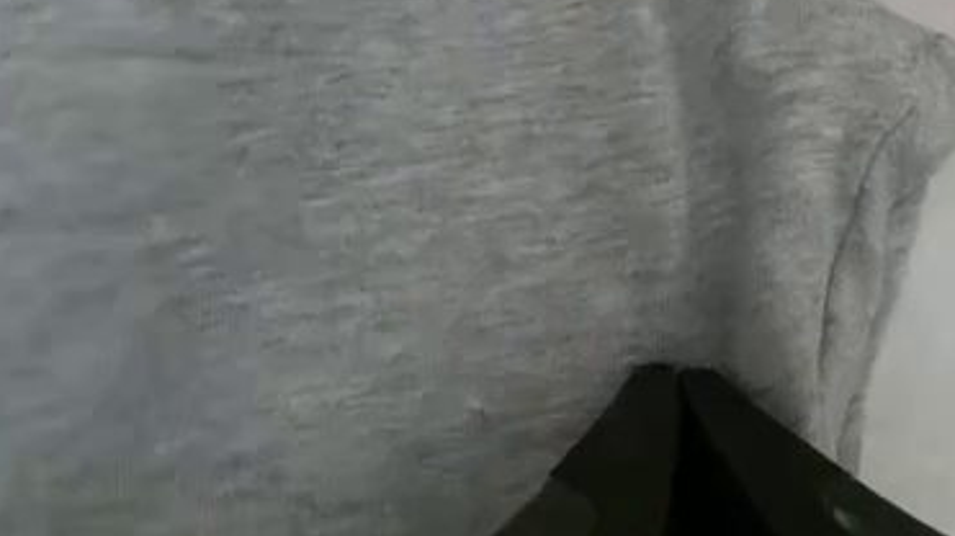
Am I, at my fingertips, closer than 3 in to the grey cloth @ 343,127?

Yes.

